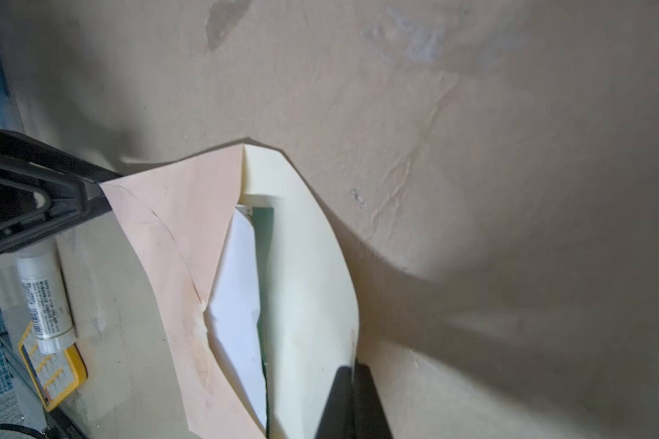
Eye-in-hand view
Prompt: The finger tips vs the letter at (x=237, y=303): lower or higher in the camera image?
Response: lower

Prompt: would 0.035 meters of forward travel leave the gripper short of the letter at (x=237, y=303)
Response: yep

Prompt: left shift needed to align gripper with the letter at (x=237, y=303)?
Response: yep

